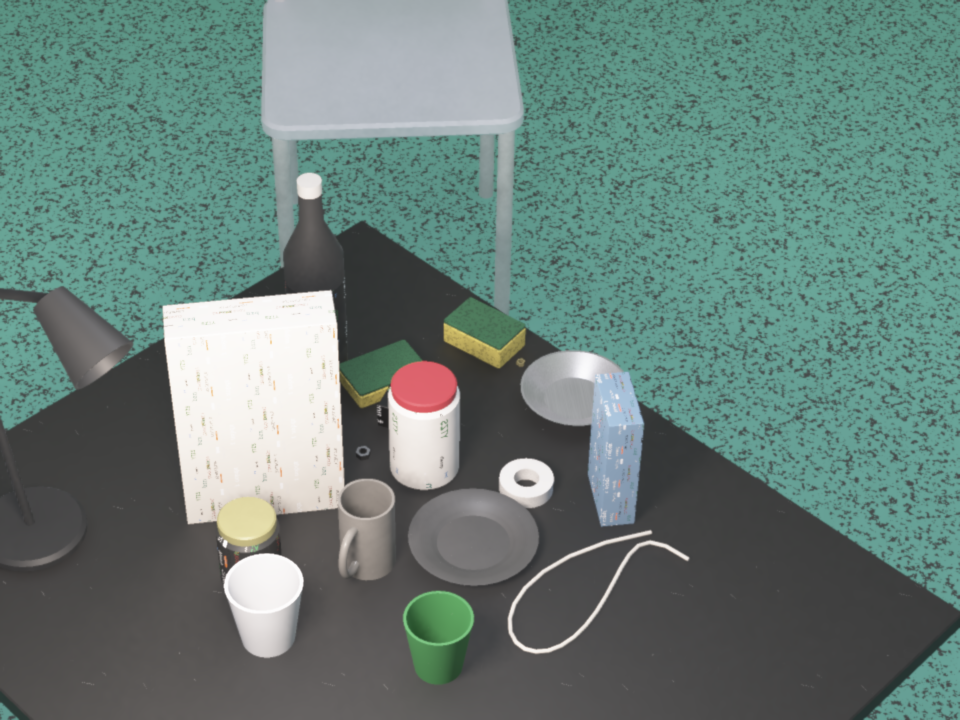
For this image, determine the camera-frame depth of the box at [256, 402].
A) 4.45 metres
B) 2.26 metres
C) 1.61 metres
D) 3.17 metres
B)
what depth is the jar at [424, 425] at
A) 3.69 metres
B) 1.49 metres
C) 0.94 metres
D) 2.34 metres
D)
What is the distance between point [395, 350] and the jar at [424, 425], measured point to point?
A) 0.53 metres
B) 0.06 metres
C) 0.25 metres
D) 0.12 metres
C)
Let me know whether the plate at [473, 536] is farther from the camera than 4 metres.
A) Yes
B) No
B)
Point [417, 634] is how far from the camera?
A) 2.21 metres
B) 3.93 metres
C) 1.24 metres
A)
